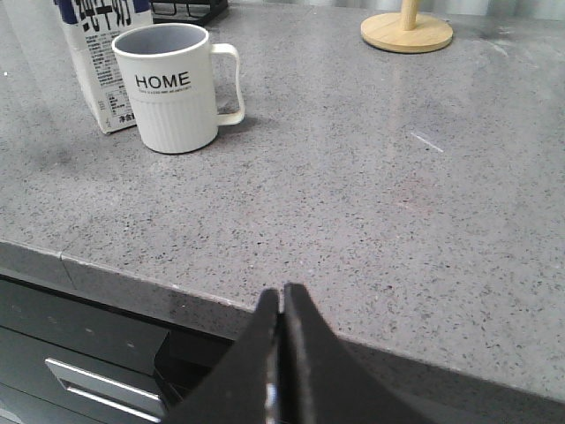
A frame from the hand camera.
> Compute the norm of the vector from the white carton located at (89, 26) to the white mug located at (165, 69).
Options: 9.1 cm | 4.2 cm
9.1 cm
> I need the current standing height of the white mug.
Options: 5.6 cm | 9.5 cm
9.5 cm
